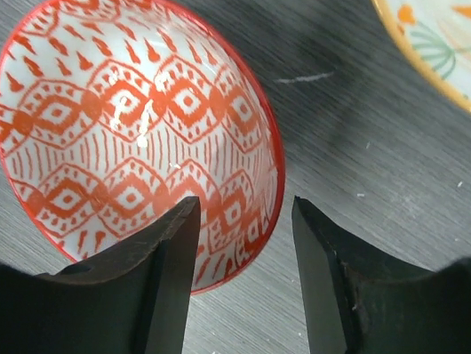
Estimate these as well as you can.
### Operator question: is the yellow patterned bowl at (461,17) on the right of the gripper?
yep

### Work out how far the gripper fingertips are from the red patterned bowl at (129,110).
approx. 2.8 inches

### What forward distance along the gripper's pointing direction separates the fingertips from the yellow patterned bowl at (461,17)?
approx. 0.7 inches

